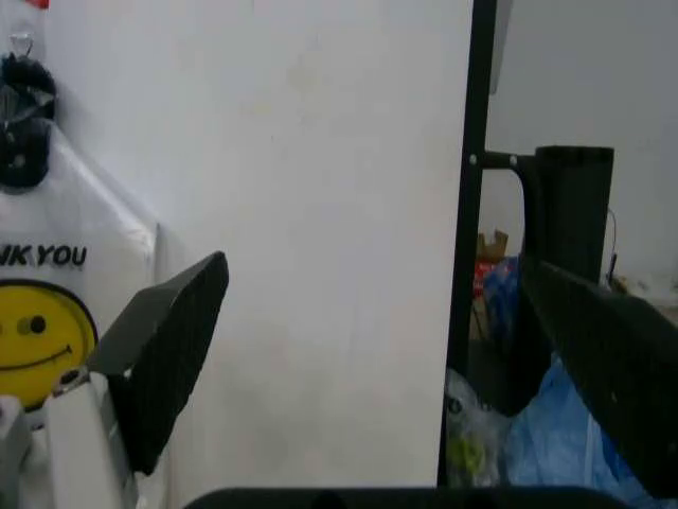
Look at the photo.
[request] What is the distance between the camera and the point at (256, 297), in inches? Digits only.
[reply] 17.0
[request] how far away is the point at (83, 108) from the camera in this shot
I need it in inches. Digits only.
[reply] 15.8
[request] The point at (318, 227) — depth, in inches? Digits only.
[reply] 16.6
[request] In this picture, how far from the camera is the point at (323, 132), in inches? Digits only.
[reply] 16.0
